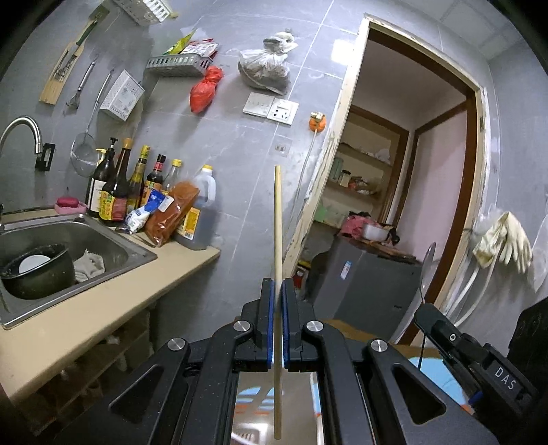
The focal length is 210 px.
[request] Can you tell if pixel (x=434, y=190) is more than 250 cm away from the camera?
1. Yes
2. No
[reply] 2.
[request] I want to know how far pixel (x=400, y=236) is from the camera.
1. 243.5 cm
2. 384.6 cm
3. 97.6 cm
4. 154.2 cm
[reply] 4.
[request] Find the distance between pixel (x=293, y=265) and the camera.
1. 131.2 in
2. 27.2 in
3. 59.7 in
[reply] 2.
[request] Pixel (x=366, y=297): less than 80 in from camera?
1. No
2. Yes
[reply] 2.
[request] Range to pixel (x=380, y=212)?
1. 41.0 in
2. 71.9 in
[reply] 2.
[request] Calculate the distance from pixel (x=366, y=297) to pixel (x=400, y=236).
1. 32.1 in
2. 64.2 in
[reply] 1.
